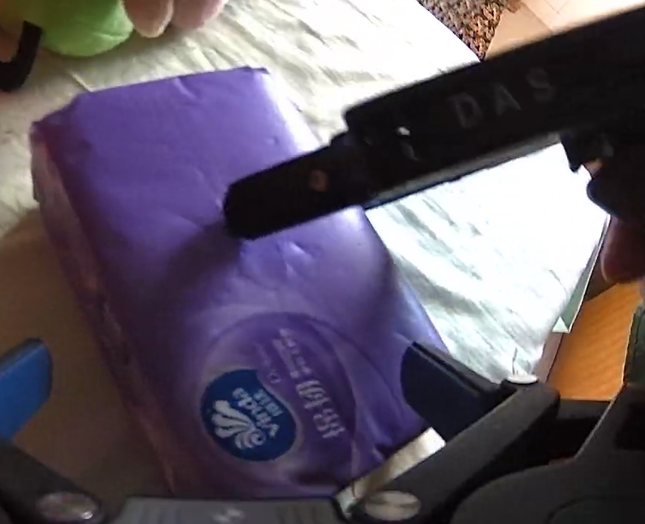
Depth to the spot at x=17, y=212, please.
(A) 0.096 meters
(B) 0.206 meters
B

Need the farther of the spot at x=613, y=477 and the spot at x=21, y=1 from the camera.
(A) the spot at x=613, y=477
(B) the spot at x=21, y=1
B

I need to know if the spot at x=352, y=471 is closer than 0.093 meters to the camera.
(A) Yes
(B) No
B

